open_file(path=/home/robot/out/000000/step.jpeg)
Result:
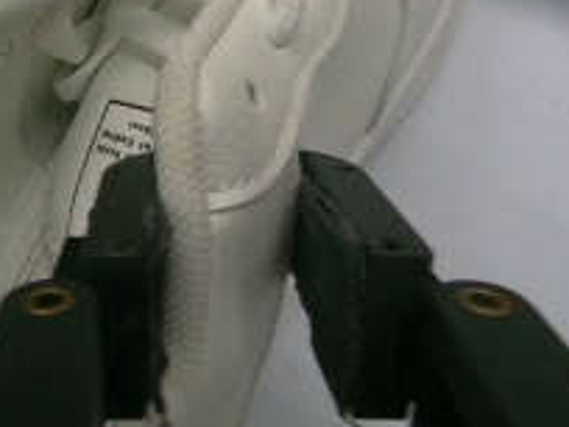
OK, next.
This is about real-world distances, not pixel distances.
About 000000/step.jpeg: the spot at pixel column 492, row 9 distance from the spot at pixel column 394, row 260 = 16.4 centimeters
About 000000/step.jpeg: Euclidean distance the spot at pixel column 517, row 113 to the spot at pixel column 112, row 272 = 15.9 centimeters
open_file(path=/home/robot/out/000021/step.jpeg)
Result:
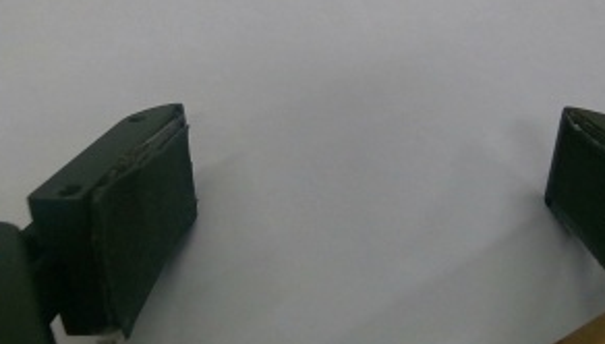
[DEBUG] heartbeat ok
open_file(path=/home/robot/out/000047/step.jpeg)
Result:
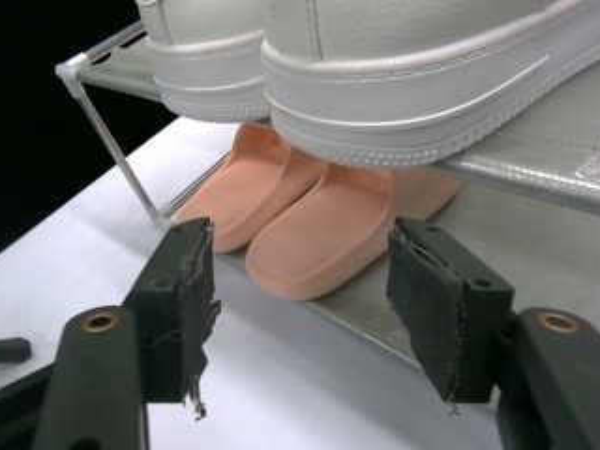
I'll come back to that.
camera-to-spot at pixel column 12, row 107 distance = 95.5 centimeters
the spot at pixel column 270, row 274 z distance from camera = 32.6 centimeters
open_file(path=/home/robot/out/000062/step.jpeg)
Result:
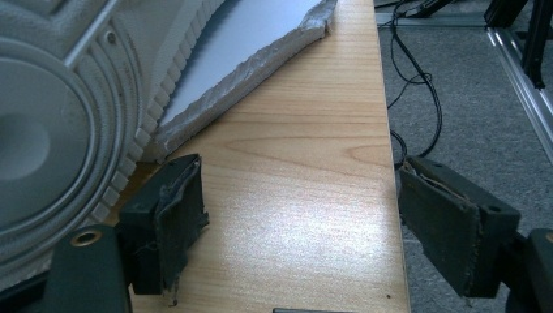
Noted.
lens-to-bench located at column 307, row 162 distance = 11.5 centimeters
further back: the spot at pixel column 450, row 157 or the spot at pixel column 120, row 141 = the spot at pixel column 450, row 157
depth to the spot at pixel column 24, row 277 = 6.8 centimeters
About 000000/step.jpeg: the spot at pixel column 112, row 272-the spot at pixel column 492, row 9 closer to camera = the spot at pixel column 112, row 272
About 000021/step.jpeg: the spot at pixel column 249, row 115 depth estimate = 11.6 centimeters
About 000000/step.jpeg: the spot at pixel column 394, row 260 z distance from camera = 7.5 centimeters
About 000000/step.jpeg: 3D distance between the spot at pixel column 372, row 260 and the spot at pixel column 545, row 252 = 12.2 centimeters
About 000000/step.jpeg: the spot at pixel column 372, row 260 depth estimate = 7.4 centimeters
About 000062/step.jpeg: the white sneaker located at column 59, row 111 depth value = 6.4 centimeters
